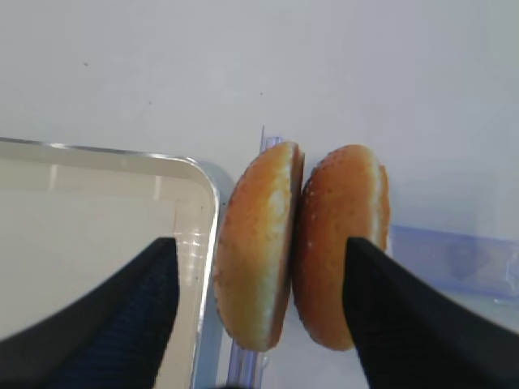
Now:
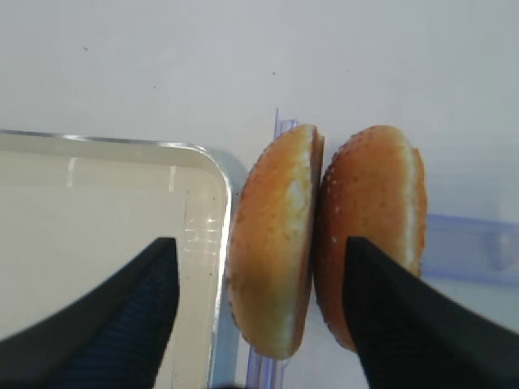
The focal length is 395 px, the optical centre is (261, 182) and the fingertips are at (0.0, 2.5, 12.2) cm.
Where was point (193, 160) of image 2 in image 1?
[183, 171]
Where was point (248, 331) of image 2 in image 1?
[231, 325]
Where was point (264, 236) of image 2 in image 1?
[248, 237]
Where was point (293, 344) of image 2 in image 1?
[272, 336]
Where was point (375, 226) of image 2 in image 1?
[345, 231]
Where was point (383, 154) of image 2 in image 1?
[353, 169]
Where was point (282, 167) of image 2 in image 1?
[266, 178]
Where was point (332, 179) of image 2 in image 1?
[310, 191]
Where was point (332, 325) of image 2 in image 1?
[306, 322]
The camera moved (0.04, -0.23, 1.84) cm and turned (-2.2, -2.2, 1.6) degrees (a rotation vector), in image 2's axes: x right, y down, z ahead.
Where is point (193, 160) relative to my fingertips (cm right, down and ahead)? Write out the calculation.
In image 1: (183, 171)
Lens distortion: small
With the camera's turn undone = (183, 171) rotated by (2.2, 2.2, -1.6) degrees = (198, 158)
Shift in x = 198 - 193 = 5 px, too small to triangulate
Estimated depth ≈ 22.8 cm
Right of the camera = (x - centre x) * depth / focal length = (193 - 261) * 22.8 / 395 = -3.9 cm
Down from the camera = (y - centre y) * depth / focal length = (160 - 182) * 22.8 / 395 = -1.3 cm
Offset = (right, down, depth) - fingertips = (-3.9, -1.3, 22.8) - (0.0, 2.5, 12.2) = (-3.9, -3.8, 10.6) cm
Is that point where the fingertips would close? no
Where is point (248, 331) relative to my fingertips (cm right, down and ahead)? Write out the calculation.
In image 1: (231, 325)
Lens distortion: small
With the camera's turn undone = (231, 325) rotated by (2.2, 2.2, -1.6) degrees = (250, 308)
Shift in y = 308 - 331 = -23 px
Pixels from centre = 308 - 182 = 126 px
Depth = (focal length * move down - pixels from centre * move ahead) / shift = (395 * (-0.23) - 126 * 1.84) / (-23) = (-90.85 - 231.84) / (-23) = -322.69 / (-23) = 14.0 cm
Right of the camera = (x - centre x) * depth / focal length = (248 - 261) * 14.0 / 395 = -0.5 cm
Down from the camera = (y - centre y) * depth / focal length = (331 - 182) * 14.0 / 395 = 5.3 cm
Offset = (right, down, depth) - fingertips = (-0.5, 5.3, 14.0) - (0.0, 2.5, 12.2) = (-0.5, 2.8, 1.8) cm
Is that point where the fingertips would close? no
